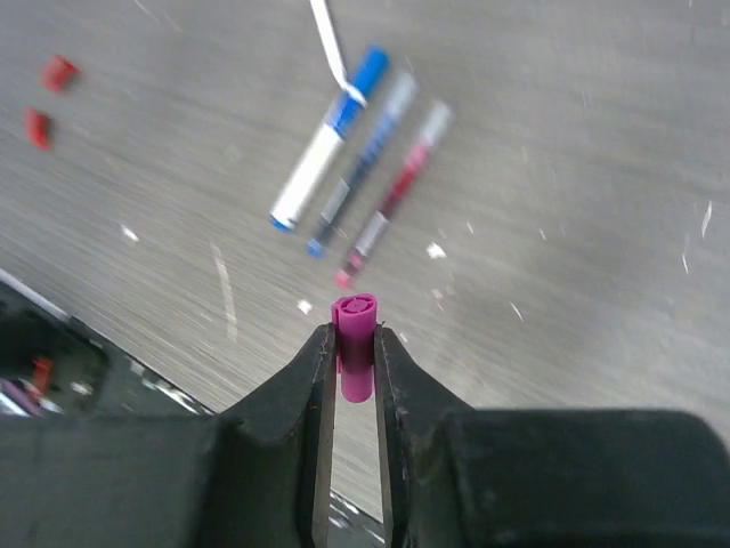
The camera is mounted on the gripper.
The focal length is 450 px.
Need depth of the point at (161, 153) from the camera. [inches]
15.4 inches

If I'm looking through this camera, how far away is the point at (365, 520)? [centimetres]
32.0 centimetres

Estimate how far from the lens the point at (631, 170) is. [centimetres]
26.0 centimetres

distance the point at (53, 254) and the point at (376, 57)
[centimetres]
36.7 centimetres

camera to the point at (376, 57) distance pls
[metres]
0.305 metres

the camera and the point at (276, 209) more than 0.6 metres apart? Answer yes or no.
no

